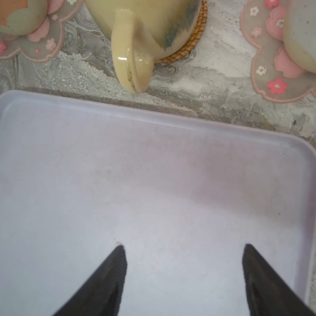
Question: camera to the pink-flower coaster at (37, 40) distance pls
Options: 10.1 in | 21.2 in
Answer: 10.1 in

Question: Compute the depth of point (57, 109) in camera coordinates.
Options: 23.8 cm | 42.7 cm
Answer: 23.8 cm

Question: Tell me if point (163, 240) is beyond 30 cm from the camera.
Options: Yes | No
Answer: No

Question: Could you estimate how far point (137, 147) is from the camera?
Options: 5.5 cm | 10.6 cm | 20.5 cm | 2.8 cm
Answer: 20.5 cm

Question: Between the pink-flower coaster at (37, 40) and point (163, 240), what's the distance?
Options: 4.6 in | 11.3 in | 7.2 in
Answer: 11.3 in

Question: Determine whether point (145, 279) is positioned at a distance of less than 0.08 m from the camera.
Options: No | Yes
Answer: No

